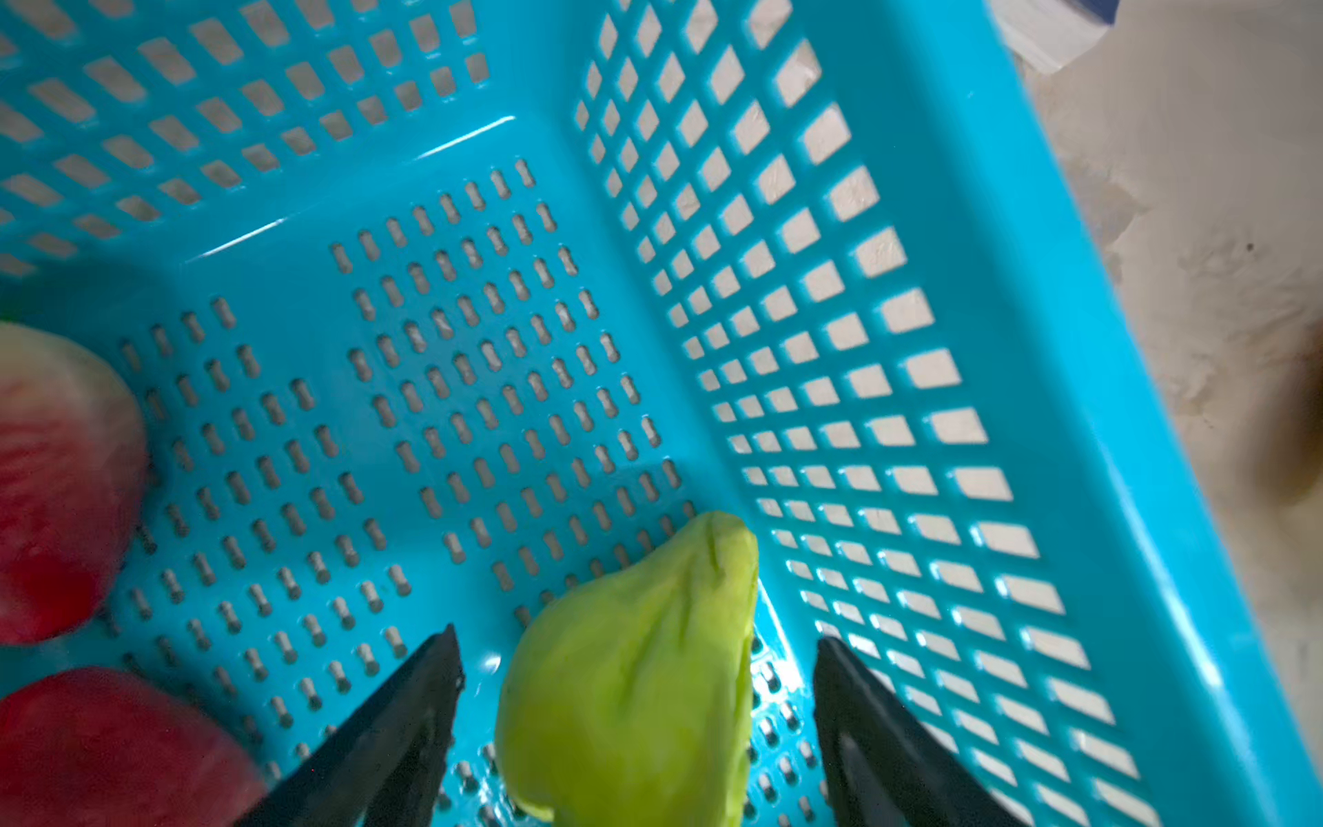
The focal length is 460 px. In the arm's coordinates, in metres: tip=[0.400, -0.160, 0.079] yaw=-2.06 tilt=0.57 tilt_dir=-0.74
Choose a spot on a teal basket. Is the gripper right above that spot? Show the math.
Teal basket: pixel (507, 280)
Where the gripper would land: (620, 634)
Offset right in the picture ≈ -0.031 m
Offset up in the picture ≈ 0.092 m
Picture right, in the arm's axes = (cos(yaw), sin(yaw)) = (cos(-2.06), sin(-2.06)) = (-0.470, -0.883)
Picture up, in the arm's axes = (-sin(yaw), cos(yaw)) = (0.883, -0.470)
Move = offset right × picture right + offset up × picture up = -0.031 × (-0.470, -0.883) + 0.092 × (0.883, -0.470) = (0.096, -0.016) m
New position = tip + move = (0.400, -0.160) + (0.096, -0.016) = (0.496, -0.176) m
Length of the move = √(0.096² + (-0.016)²) = 0.097 m
Lined up (within 0.02 m)? 0.097 ≥ 0.02, so no
